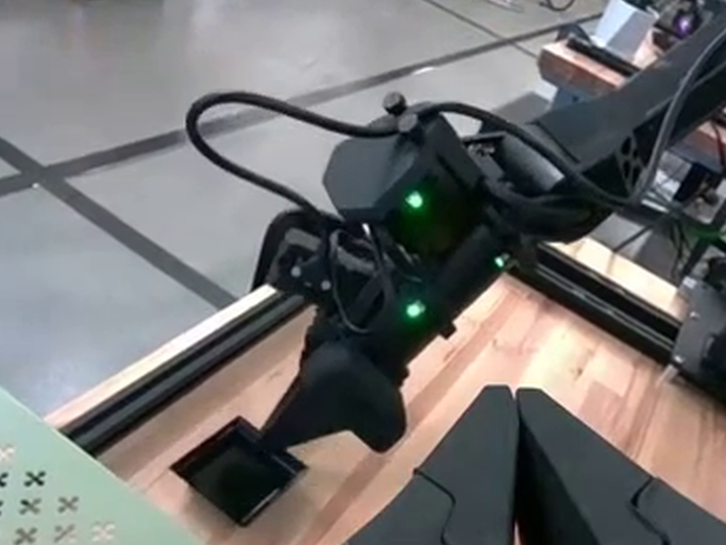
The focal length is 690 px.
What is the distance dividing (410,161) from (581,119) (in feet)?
0.406

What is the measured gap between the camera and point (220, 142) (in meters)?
2.603

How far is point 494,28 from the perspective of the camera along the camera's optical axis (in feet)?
16.484

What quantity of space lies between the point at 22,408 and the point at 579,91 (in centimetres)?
160.0

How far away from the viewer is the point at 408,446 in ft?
1.671

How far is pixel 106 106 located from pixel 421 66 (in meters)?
1.915

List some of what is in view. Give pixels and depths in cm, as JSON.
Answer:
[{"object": "square plate", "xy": [241, 474], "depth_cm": 44.6}]

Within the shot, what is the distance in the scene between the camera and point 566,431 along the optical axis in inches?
3.31

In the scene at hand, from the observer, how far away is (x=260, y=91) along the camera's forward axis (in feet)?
10.009

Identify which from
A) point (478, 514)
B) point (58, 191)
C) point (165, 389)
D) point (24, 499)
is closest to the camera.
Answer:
point (478, 514)

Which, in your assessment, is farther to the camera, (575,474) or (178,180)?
(178,180)

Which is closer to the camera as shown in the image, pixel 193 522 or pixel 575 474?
pixel 575 474

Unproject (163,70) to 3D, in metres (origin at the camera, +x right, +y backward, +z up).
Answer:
(-0.792, -2.945, 0.813)

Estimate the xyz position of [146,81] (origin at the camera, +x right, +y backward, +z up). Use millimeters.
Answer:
(-820, -2817, 735)

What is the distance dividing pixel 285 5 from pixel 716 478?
391.2 centimetres

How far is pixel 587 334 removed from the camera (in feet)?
2.274

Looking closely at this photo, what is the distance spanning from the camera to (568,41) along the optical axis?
68.25 inches

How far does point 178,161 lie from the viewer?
2.411 metres
